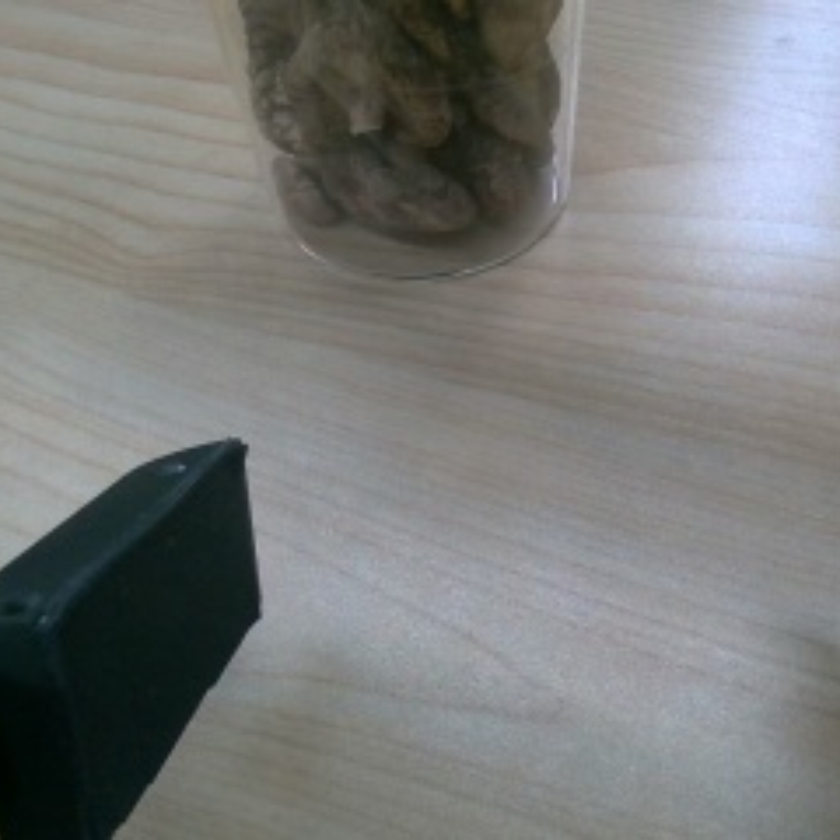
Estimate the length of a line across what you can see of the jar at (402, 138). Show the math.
True size: about 5.8 cm
Edges: (260, 138), (572, 138)
Size in the image = 572 - 260 = 312 px
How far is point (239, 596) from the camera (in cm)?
8.1
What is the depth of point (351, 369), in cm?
13.8
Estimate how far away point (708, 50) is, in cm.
20.3
